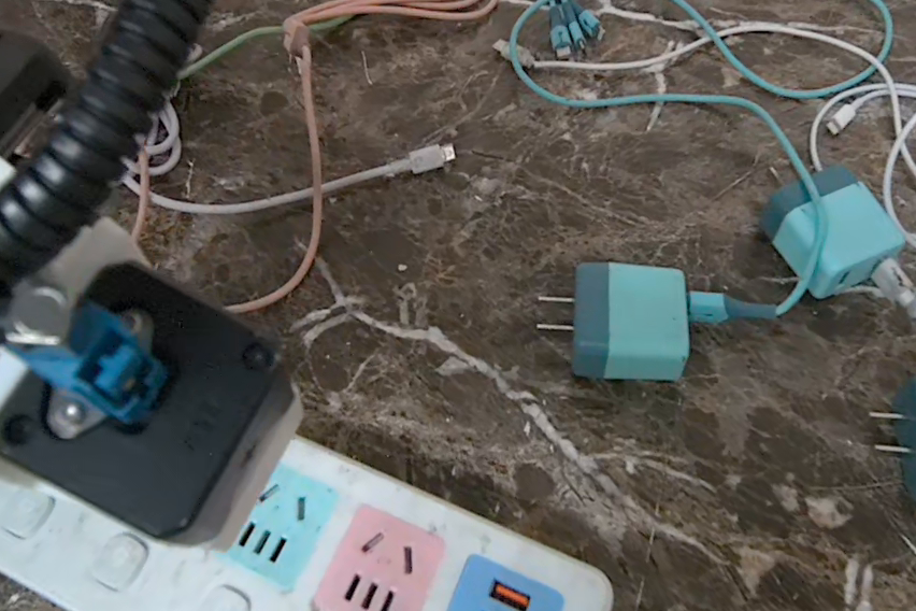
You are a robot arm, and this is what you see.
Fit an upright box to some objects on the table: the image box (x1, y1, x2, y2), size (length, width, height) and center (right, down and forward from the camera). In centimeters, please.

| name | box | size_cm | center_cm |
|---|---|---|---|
| teal charger | [572, 262, 690, 381] | [4.4, 4.1, 2.7] | [7.1, 0.8, 30.0] |
| teal charger | [761, 166, 904, 299] | [4.7, 4.2, 2.7] | [16.4, -2.8, 31.3] |

